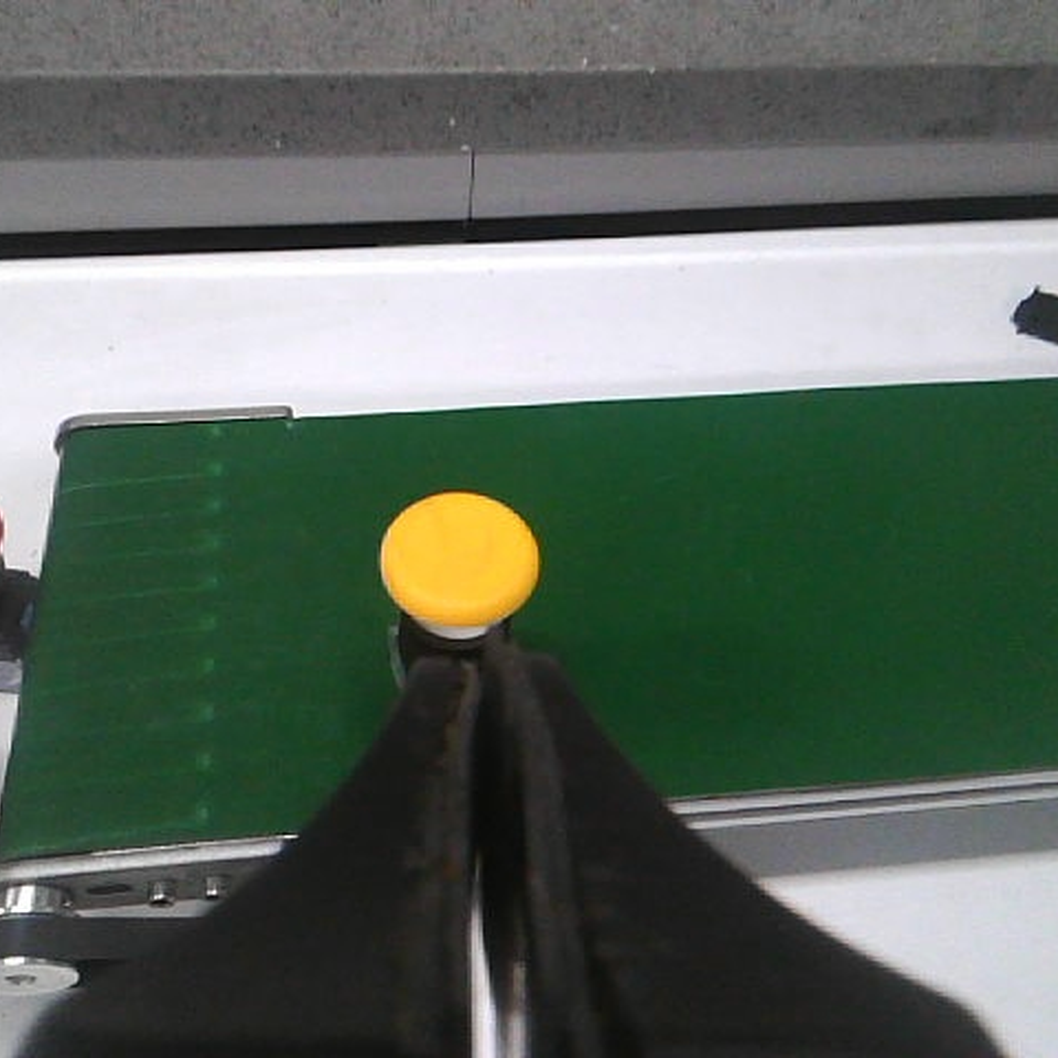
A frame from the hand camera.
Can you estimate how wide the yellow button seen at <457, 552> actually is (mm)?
39
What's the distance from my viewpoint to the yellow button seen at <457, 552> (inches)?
10.4
